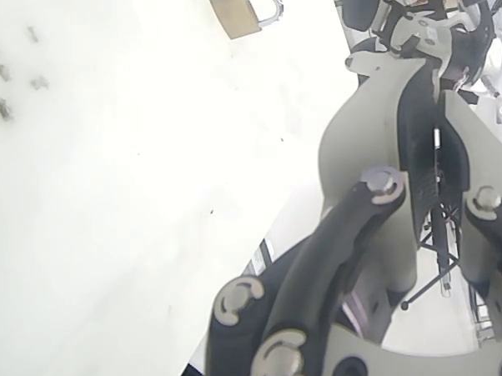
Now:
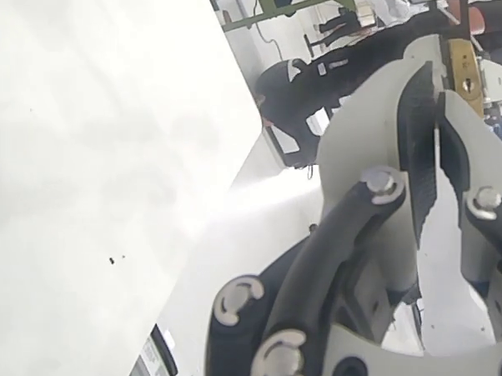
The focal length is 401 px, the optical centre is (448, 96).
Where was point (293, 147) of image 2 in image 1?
hidden
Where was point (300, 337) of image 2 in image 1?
on the gripper
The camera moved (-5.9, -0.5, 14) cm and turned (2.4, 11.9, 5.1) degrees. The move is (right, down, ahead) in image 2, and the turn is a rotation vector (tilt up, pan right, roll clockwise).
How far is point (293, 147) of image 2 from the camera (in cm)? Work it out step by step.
Match in image 1: hidden, so can't triangulate
Depth by eye ≈ 256.6 cm
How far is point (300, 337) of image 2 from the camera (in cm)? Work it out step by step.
Match in image 1: it moves with the camera, so can't triangulate
Depth by eye ≈ 6.3 cm
